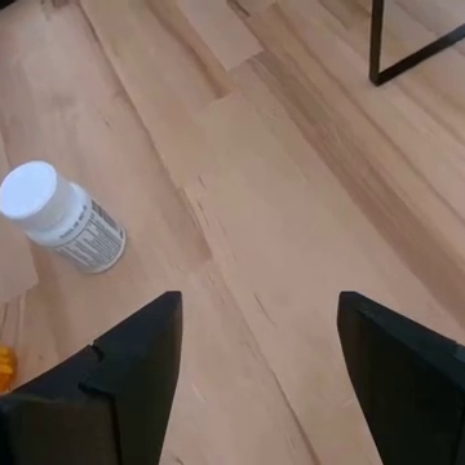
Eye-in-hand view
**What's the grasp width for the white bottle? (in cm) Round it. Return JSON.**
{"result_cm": 5}

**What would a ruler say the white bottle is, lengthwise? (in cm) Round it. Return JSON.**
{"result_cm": 10}

